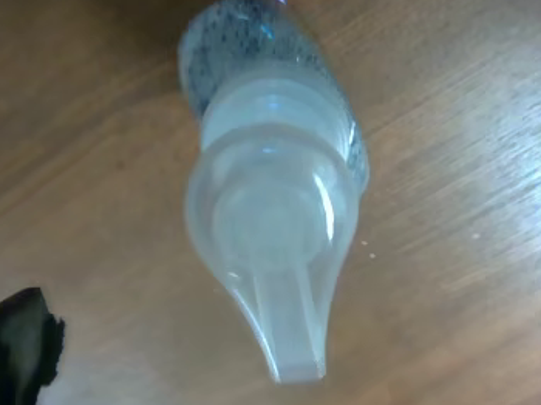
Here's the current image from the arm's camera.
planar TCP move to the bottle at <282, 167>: 0.000 m to the left, 0.020 m up
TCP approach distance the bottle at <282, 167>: 0.023 m
